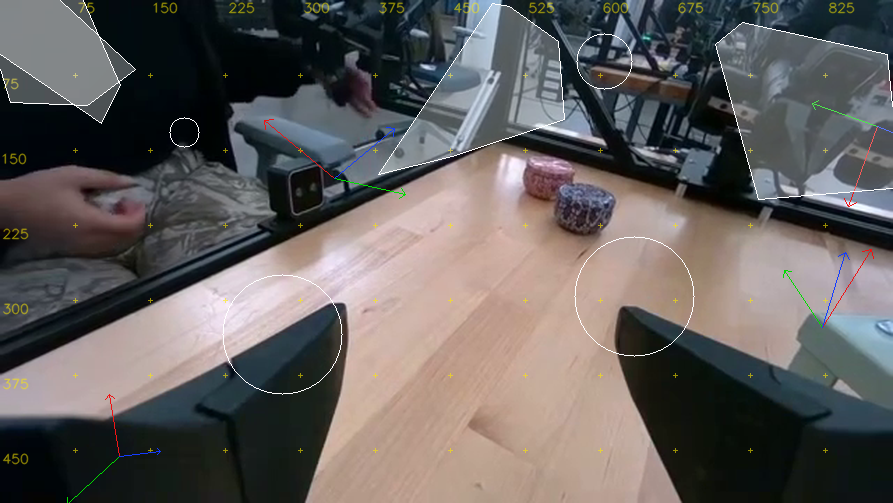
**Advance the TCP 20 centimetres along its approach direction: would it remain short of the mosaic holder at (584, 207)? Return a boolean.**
True

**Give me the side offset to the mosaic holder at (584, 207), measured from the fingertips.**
Right by 13.3 centimetres.

